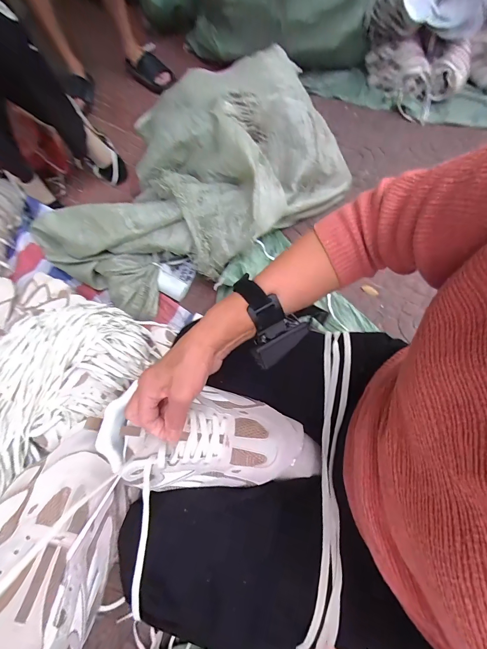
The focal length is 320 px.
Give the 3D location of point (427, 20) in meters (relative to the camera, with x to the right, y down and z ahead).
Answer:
(0.648, -1.068, 1.125)

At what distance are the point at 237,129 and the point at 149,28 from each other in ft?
3.181

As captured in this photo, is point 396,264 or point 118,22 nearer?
point 396,264

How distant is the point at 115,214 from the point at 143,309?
247 millimetres

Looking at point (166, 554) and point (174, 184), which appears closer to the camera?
point (166, 554)

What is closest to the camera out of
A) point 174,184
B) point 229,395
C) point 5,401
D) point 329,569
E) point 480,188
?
point 480,188

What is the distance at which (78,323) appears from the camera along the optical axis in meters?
0.582

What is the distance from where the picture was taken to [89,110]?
1218 millimetres

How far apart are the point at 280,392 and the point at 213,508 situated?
0.666ft

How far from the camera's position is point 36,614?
31.2 centimetres

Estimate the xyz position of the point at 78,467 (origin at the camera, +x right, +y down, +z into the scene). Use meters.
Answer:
(-0.195, 0.169, 0.378)

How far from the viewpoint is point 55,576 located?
0.336m

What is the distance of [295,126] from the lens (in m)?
0.878

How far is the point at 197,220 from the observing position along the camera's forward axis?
2.603 feet

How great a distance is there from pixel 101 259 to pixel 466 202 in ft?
2.765

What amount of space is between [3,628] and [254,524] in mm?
248

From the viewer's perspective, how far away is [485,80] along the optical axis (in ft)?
4.105

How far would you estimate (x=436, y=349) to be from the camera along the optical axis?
9.17 inches

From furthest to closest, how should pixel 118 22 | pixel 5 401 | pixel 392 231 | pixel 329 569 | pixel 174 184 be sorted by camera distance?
pixel 118 22
pixel 174 184
pixel 5 401
pixel 329 569
pixel 392 231

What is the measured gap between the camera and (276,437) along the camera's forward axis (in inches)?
15.66

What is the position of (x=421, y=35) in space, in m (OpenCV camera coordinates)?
(0.642, -1.041, 1.153)

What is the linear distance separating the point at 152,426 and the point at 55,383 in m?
0.295

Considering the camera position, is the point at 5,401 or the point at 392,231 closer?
the point at 392,231
